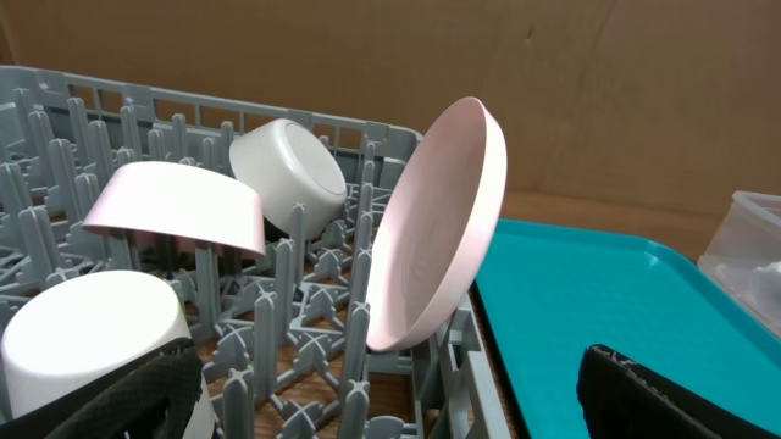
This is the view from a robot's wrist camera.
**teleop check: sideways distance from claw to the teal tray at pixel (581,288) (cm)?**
right: 20.8 centimeters

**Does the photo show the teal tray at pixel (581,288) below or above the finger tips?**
above

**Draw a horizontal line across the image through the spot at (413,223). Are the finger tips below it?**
yes

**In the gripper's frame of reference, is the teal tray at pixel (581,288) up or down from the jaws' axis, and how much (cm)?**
down: 18.6 centimeters

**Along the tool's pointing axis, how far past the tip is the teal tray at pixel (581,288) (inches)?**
11.3 inches

